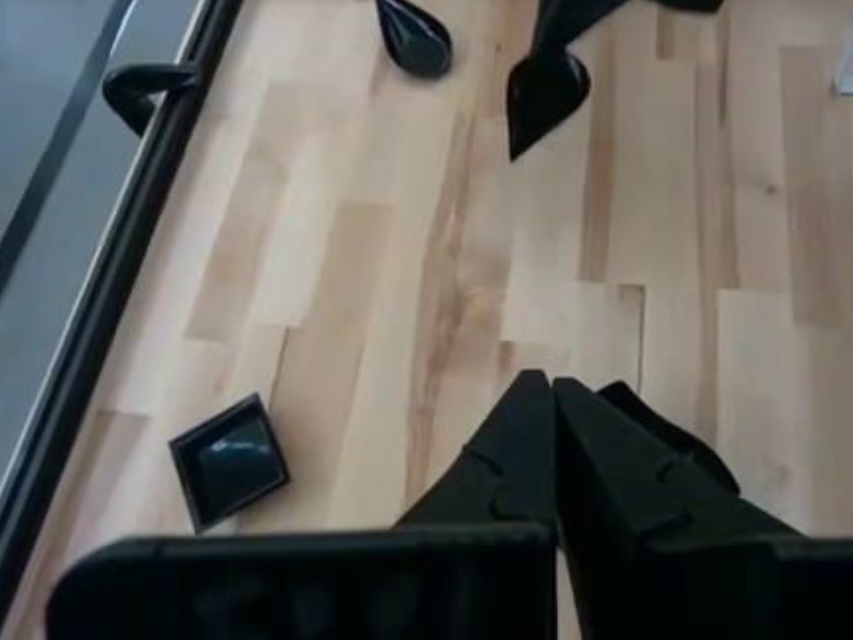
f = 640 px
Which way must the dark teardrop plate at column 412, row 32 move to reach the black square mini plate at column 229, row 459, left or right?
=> Left.
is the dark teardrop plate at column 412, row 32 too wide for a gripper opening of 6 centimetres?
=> No.
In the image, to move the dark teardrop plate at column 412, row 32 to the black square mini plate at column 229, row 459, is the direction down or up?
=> Down.
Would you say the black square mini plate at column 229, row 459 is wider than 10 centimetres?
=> No.
